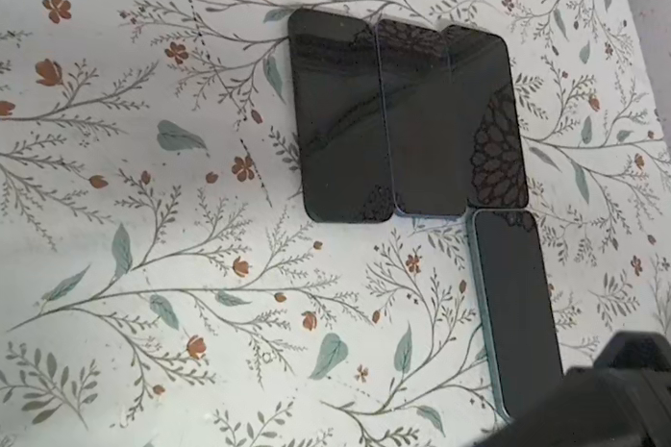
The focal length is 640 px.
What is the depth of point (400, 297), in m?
0.44
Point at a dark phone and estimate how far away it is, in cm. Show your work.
Location: (475, 52)
Opposite edges: (473, 29), (497, 208)
Size in pixels = √((497 − 473)² + (208 − 29)²) = 181 px
True size ≈ 14.3 cm
Depth = focal length × true size ÷ size in pixels = 640 × 14.3 ÷ 181 = 50.6 cm
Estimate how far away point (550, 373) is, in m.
0.49
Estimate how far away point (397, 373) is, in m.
0.43
